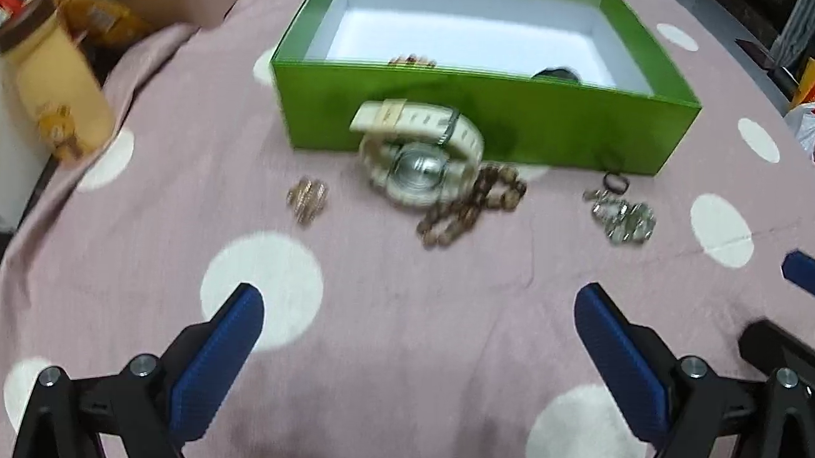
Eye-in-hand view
Query: How wide is the cream wristwatch located at (422,154) where the fingers would close on it in cm? Roughly is fine. Don't use digits.
Result: seven centimetres
Query: please estimate depth for the green box located at (554,122)
Report lengths in cm. Roughly is fine. Don't use digits.
Result: twenty-two centimetres
